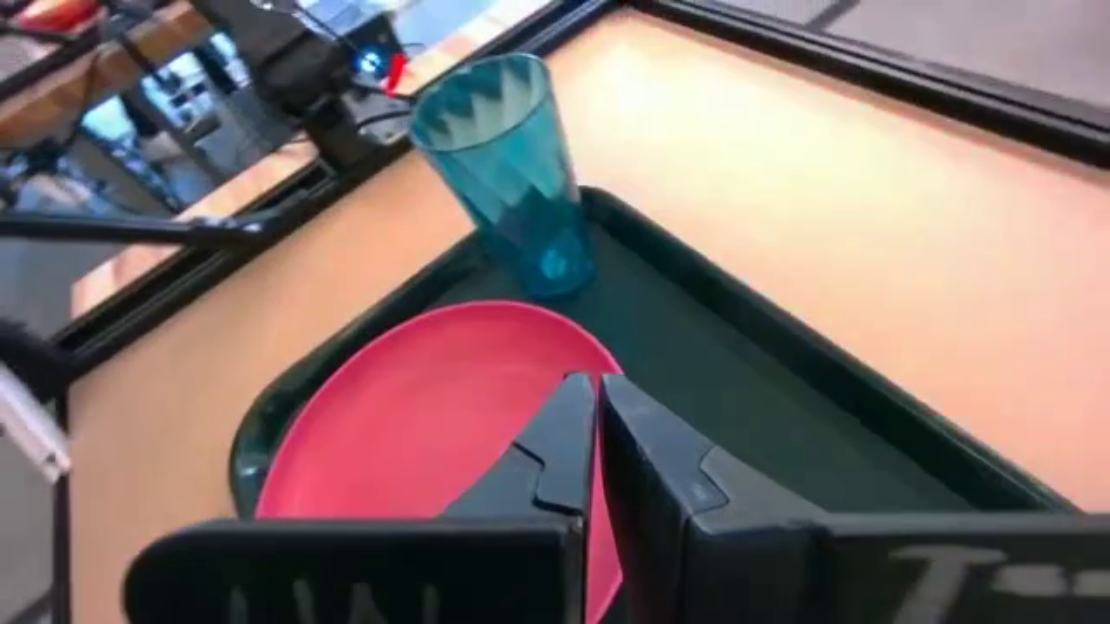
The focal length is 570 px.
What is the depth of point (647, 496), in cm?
7.4
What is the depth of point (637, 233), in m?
0.427
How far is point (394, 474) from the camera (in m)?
0.372
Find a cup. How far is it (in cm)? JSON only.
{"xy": [483, 144], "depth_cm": 30.6}
